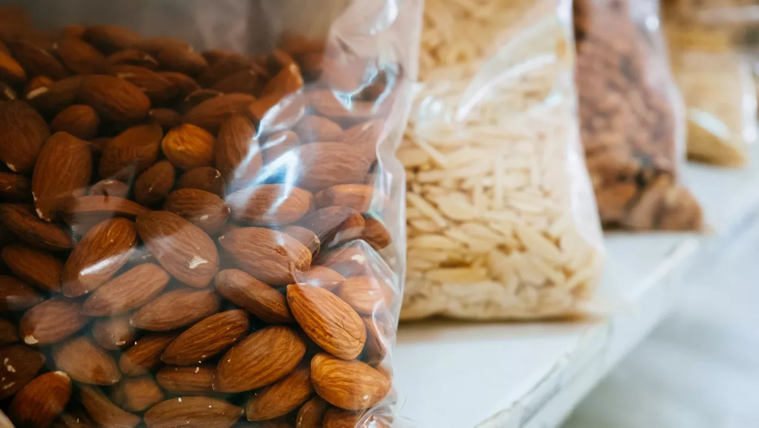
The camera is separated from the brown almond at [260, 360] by 0.17 m.
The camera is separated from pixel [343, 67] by 0.23 m.
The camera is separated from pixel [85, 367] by 0.17 m.
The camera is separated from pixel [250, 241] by 0.18 m.
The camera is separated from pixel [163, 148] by 0.19 m.
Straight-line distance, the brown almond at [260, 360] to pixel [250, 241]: 0.03 m.
